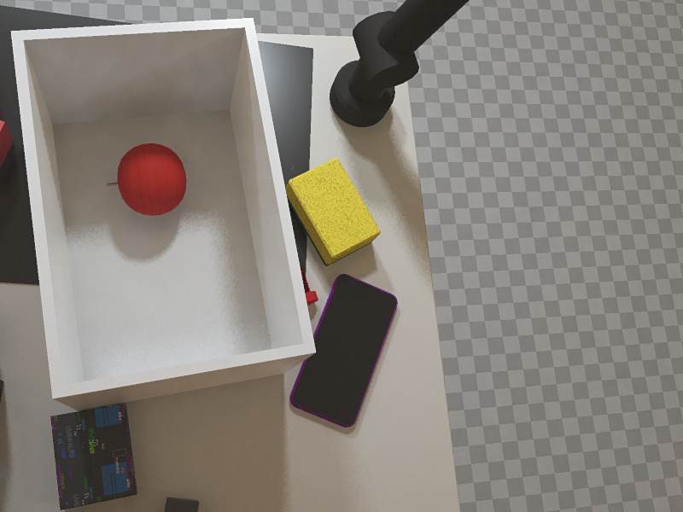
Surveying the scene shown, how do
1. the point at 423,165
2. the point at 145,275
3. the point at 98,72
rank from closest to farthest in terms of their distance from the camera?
the point at 98,72, the point at 145,275, the point at 423,165

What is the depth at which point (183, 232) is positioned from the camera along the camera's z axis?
2.530 ft

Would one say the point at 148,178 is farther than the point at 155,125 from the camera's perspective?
No

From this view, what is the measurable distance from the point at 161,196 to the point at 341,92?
9.17 inches

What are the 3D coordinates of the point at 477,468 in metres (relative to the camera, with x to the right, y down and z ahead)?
(0.310, 0.485, 1.709)

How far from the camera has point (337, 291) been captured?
78.8 cm

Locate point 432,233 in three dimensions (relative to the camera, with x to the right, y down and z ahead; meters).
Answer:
(0.222, -0.055, 1.830)

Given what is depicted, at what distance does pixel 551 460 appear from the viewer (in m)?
1.75

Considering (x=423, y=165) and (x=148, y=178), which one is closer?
(x=148, y=178)

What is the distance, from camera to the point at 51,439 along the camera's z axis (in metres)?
0.70

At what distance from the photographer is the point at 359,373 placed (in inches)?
30.37

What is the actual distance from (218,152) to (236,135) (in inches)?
1.05

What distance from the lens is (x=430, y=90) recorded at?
192.8 cm

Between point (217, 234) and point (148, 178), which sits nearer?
point (148, 178)

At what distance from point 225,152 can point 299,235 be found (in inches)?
4.67

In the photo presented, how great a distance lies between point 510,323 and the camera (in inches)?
71.50

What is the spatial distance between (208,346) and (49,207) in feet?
0.68

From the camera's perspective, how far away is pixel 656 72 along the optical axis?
2.10m

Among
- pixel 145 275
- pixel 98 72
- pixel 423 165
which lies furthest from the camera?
pixel 423 165

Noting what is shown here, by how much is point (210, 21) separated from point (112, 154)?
0.654 feet

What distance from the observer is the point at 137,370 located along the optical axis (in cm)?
72.8

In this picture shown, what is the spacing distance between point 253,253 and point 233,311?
65mm

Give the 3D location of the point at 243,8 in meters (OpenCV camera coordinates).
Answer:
(-0.243, -0.615, 1.867)
